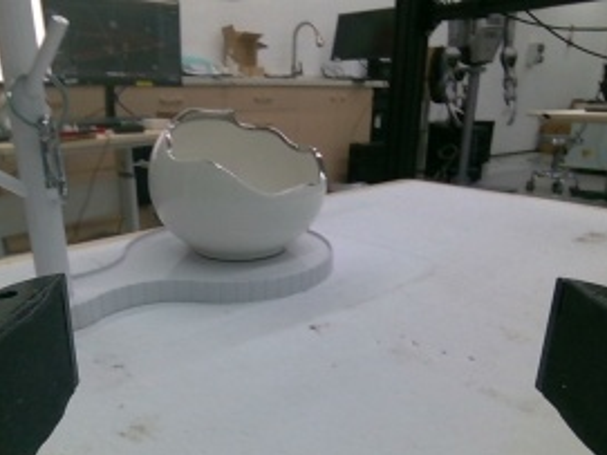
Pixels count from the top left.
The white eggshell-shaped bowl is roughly 0.12 meters across.
